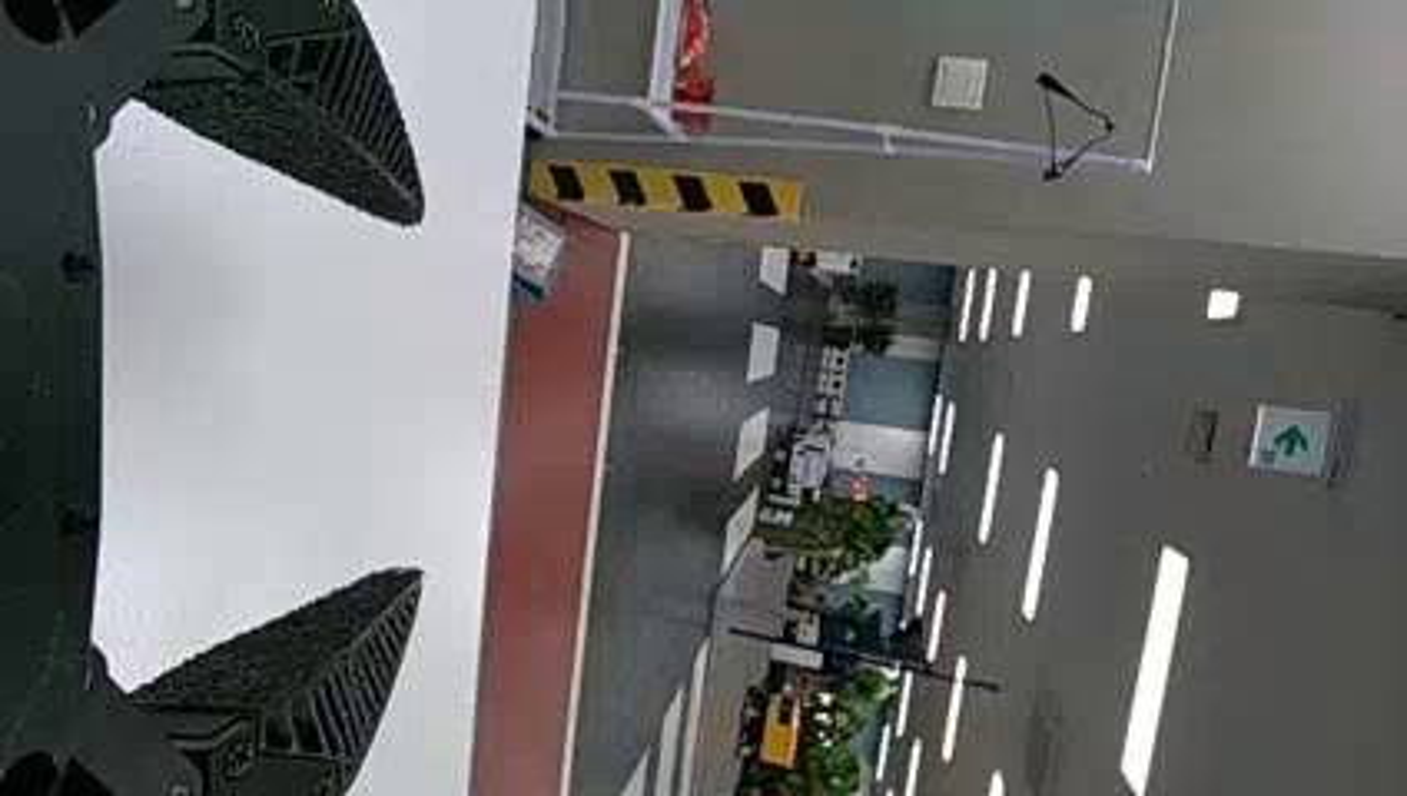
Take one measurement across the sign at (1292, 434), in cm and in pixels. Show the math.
Physical size ~ 22.0 cm
Opposite edges: (1288, 473), (1296, 410)
Size in pixels = sqrt((1296 - 1288)**2 + (473 - 410)**2) = 64 px
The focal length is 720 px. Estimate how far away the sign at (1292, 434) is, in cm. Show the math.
Distance = focal length * physical size / size in pixels = 720 * 22.0 / 64 = 247.5 cm
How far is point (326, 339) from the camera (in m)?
0.300
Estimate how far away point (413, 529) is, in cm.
37.8
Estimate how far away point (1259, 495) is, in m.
2.921
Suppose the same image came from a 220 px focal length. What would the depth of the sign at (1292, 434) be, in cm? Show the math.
Distance = focal length * physical size / size in pixels = 220 * 22.0 / 64 = 75.6 cm
